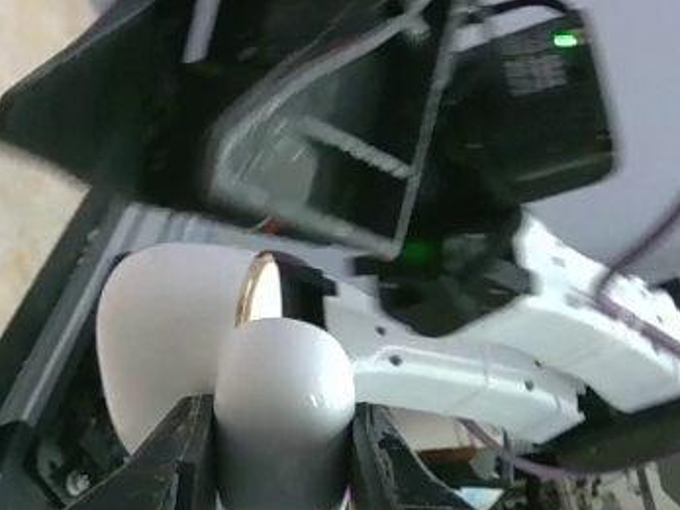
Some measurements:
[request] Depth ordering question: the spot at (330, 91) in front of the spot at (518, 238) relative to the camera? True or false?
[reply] true
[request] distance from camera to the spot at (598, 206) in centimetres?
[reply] ~80 cm
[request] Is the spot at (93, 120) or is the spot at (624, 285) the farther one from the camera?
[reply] the spot at (624, 285)
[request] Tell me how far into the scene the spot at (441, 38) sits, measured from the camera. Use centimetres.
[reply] ~25 cm
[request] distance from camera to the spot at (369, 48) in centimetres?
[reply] ~22 cm
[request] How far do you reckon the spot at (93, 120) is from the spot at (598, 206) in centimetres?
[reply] ~64 cm
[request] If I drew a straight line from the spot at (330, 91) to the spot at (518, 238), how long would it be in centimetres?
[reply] ~22 cm
